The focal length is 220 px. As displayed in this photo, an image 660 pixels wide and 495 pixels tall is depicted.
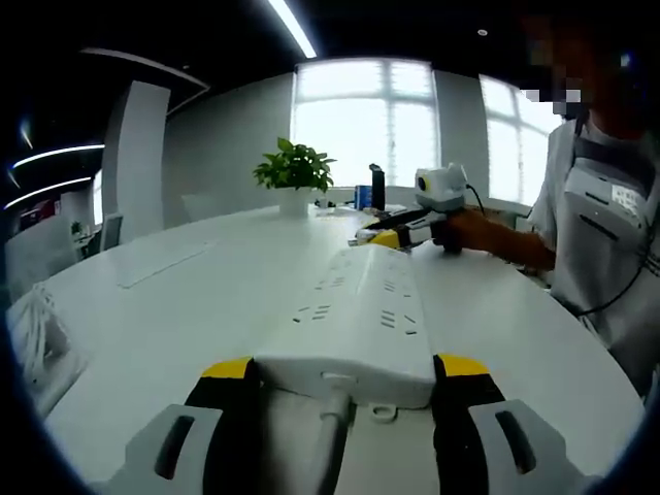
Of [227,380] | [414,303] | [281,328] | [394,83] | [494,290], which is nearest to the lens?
[227,380]

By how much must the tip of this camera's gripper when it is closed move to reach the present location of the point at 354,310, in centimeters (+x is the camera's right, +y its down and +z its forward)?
(1.1, -2.0, 0.3)

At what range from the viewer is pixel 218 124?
2271mm

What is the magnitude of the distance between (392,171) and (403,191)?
0.27 metres

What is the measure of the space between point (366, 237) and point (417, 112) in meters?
2.58

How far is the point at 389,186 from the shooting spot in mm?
2388

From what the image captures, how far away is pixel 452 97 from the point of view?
5.906 feet

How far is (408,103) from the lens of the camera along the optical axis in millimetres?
2027

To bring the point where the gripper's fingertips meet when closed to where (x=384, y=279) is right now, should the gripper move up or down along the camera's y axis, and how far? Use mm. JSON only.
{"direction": "up", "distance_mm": 34}

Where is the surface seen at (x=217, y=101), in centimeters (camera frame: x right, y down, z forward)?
(-179.5, -229.7, 217.3)

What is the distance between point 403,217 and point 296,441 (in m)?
0.36

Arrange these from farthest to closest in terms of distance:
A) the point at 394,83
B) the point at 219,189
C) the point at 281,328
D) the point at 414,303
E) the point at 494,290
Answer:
the point at 219,189 > the point at 394,83 > the point at 494,290 > the point at 414,303 > the point at 281,328

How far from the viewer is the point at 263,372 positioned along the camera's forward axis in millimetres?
102

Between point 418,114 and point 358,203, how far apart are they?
187.1cm

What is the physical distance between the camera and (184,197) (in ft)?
3.63

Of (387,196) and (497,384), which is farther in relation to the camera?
(387,196)

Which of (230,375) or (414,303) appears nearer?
(230,375)

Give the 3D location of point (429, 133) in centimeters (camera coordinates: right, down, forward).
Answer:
(105.0, -148.4, 211.4)

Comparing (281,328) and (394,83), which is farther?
(394,83)

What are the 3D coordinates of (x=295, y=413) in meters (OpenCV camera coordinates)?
(-0.023, 0.077, 0.088)

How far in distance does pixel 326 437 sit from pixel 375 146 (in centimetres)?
265.7

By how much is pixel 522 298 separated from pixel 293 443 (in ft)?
0.86

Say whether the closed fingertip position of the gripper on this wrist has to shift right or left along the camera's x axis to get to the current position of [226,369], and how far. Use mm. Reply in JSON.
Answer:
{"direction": "left", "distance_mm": 50}

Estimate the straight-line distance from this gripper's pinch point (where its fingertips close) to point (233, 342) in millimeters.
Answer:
79

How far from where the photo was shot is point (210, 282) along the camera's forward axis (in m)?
0.25

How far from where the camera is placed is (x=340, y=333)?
10.6 cm

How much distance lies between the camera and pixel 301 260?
32.8 cm
